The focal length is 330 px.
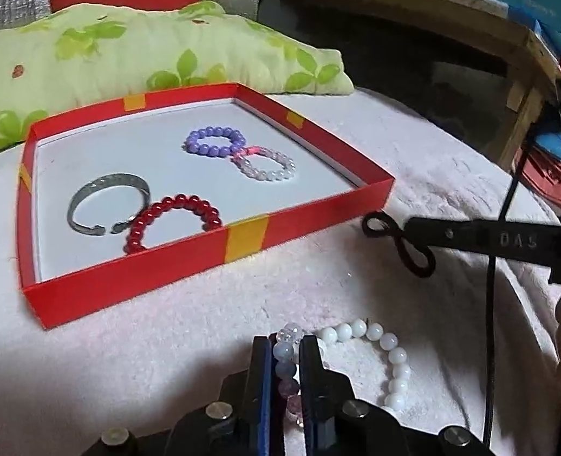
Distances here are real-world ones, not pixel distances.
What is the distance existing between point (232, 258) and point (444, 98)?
0.883 m

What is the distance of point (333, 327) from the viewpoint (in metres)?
0.167

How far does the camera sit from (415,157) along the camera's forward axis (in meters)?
0.401

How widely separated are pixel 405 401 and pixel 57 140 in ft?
1.280

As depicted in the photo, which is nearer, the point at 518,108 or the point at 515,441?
the point at 515,441

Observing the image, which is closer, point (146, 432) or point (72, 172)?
point (146, 432)

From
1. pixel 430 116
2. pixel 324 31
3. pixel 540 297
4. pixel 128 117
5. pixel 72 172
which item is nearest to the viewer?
pixel 540 297

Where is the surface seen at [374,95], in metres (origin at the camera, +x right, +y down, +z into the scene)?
(0.201, -0.288, 0.653)

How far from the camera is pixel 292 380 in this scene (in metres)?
0.107

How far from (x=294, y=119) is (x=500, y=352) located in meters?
0.289

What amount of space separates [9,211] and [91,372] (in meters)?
0.178

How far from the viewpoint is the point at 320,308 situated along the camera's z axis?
7.13 inches

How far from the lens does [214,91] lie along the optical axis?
1.312 ft

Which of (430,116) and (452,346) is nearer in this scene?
(452,346)

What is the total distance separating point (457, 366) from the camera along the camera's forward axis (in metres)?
0.161

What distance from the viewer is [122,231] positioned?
0.659 feet

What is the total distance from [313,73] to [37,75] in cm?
41.3

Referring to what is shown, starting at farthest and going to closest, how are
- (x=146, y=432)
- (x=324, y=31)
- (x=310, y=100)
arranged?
1. (x=324, y=31)
2. (x=310, y=100)
3. (x=146, y=432)

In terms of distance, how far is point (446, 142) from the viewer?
1.629 feet

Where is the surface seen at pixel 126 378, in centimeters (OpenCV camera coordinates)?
(-7.2, 6.9, 13.2)

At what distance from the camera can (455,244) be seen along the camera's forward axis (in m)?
0.180

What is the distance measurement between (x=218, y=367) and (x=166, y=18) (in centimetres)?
48.3

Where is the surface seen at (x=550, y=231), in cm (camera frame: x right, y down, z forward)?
(11.8, -0.2, 11.0)
